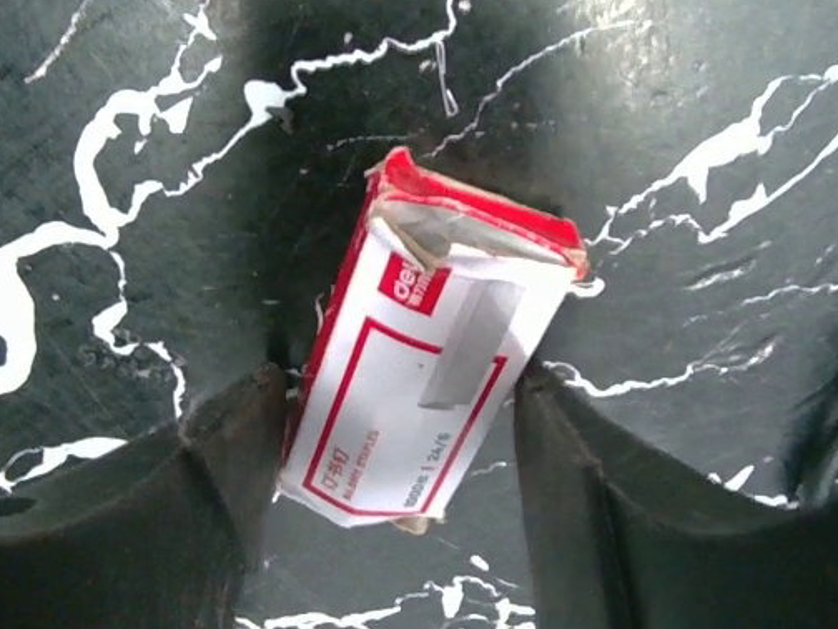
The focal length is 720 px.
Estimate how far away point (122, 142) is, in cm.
12.6
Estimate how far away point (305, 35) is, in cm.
11.6
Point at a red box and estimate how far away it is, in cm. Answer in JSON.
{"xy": [439, 300], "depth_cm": 11.7}
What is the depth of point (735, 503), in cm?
7.4
